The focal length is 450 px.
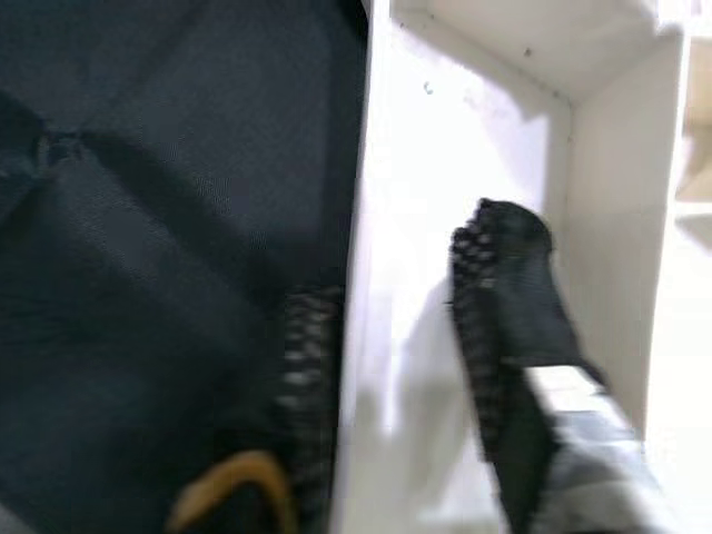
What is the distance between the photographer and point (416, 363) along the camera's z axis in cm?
11.4

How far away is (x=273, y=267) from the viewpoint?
0.106 m

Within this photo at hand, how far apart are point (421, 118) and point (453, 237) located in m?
0.041

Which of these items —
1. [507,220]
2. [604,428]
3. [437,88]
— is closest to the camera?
[604,428]

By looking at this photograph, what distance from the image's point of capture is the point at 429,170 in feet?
0.401

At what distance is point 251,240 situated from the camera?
0.347ft

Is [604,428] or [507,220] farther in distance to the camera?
[507,220]

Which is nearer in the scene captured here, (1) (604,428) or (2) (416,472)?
(1) (604,428)

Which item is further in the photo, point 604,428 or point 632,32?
point 632,32

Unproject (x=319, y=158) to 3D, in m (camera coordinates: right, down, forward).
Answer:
(-0.009, -0.026, 0.112)

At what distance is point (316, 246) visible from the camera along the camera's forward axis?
0.358 feet

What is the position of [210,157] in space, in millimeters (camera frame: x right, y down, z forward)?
(-34, -24, 105)

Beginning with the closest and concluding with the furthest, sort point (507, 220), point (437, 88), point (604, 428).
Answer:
1. point (604, 428)
2. point (507, 220)
3. point (437, 88)

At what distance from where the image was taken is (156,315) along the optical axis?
99 mm

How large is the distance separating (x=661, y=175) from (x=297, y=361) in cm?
9.6

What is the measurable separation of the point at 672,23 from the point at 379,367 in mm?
107

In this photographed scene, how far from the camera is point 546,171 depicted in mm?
138

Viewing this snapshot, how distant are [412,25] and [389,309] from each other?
0.079 metres

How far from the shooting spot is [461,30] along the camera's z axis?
0.416ft

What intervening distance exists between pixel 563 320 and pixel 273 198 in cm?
6.9

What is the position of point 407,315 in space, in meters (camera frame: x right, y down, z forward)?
(0.013, 0.014, 0.114)

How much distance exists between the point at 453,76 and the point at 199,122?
0.236ft

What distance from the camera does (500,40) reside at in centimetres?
12.6
